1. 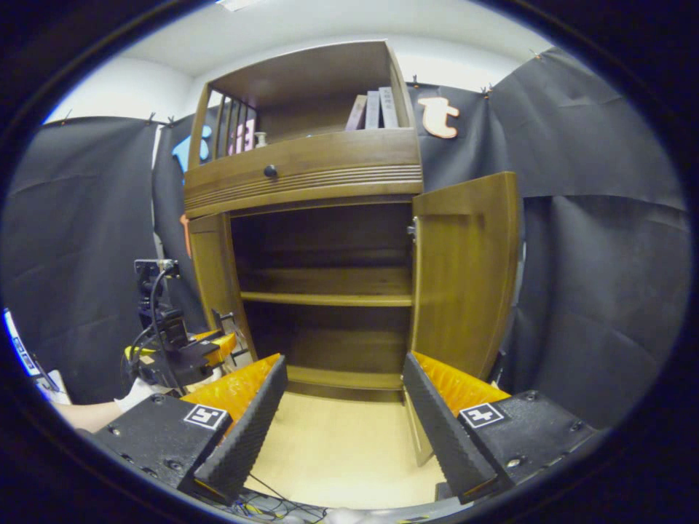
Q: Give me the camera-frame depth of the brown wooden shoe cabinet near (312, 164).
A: approx. 14.9 inches
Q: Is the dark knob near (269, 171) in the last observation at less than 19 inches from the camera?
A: yes
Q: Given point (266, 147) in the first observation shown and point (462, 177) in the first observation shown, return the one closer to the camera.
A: point (266, 147) in the first observation shown
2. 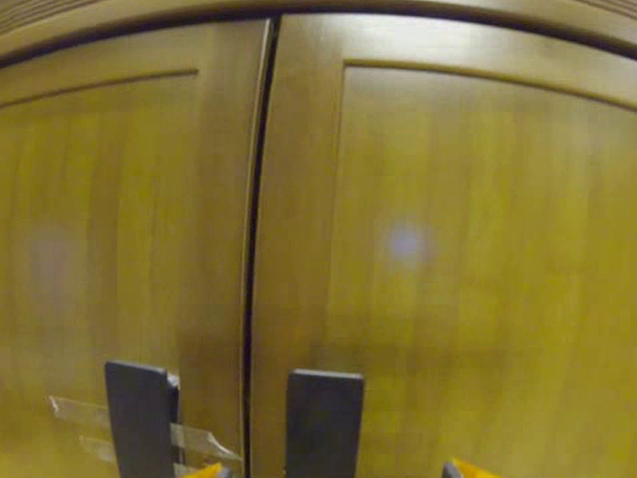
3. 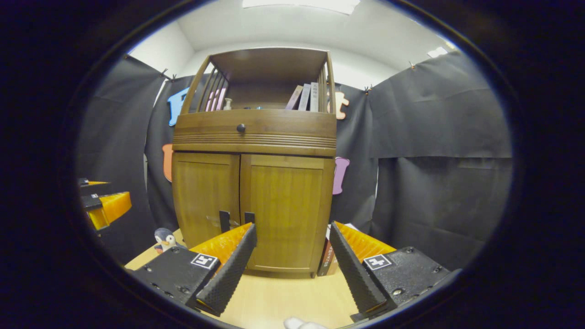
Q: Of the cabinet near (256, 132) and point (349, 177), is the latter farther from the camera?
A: yes
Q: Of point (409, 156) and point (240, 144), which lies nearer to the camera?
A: point (240, 144)
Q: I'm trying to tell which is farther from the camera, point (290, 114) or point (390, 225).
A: point (390, 225)
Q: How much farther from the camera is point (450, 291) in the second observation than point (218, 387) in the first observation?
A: 4.0 inches
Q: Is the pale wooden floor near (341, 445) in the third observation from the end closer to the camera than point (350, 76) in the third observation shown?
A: yes
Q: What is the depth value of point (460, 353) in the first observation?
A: approx. 8.0 inches
